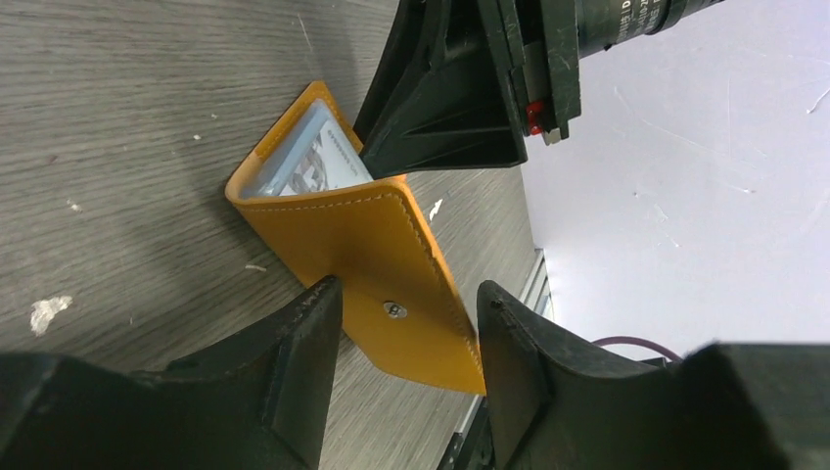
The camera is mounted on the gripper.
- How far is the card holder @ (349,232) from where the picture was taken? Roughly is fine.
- Around 13 centimetres.
